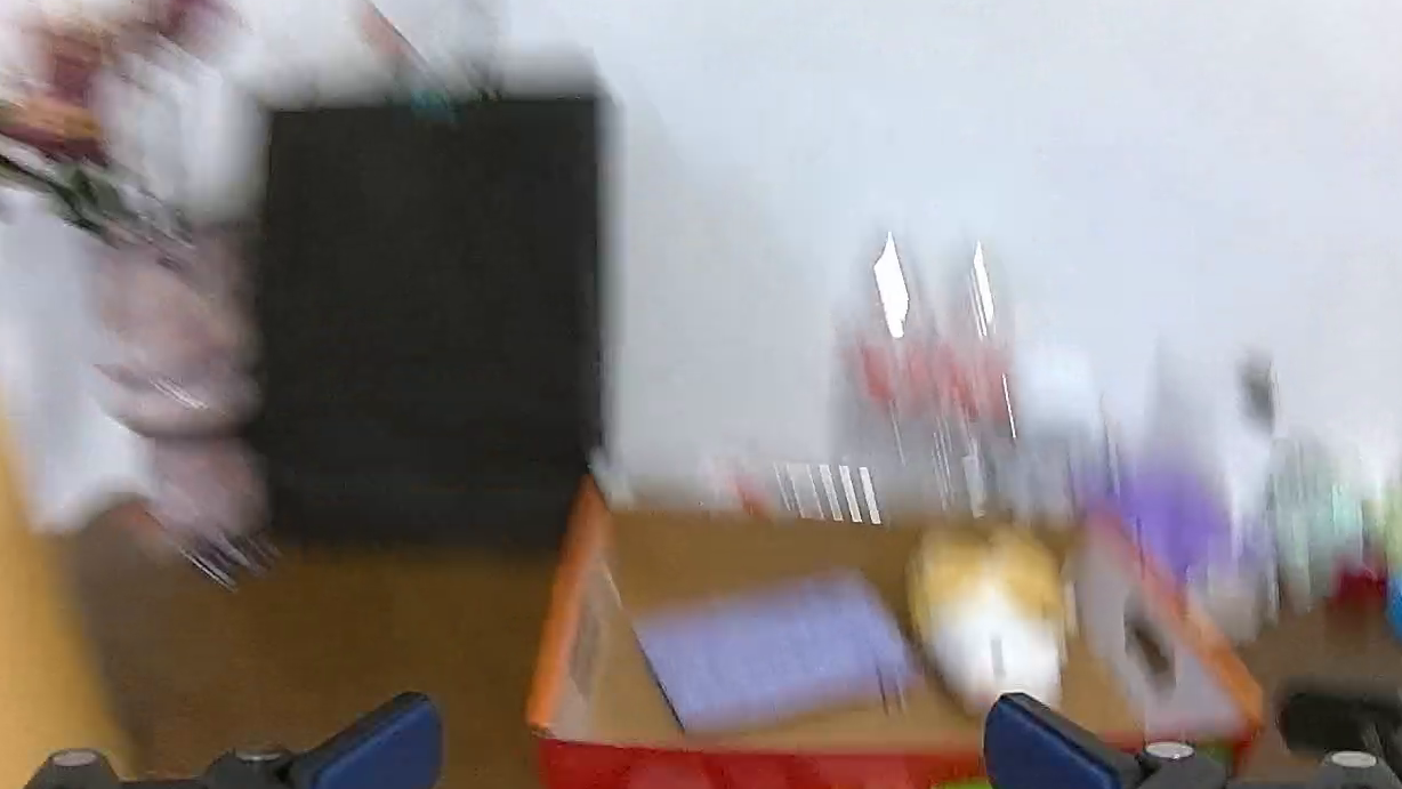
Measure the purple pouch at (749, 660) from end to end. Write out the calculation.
Actual size ≈ 14.2 cm
Edge pixels: (658, 681), (898, 627)
Size in the image = √((898 - 658)² + (681 - 627)²) = 246 px
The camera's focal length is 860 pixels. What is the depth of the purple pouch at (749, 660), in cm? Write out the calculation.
Depth = focal length · actual size / size in the image = 860 · 14.2 / 246 = 49.6 cm
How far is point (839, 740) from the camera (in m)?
0.418
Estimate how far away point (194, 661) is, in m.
0.436
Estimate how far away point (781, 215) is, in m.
0.600
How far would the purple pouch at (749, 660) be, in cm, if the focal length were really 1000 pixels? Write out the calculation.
Depth = focal length · actual size / size in the image = 1000 · 14.2 / 246 = 57.7 cm
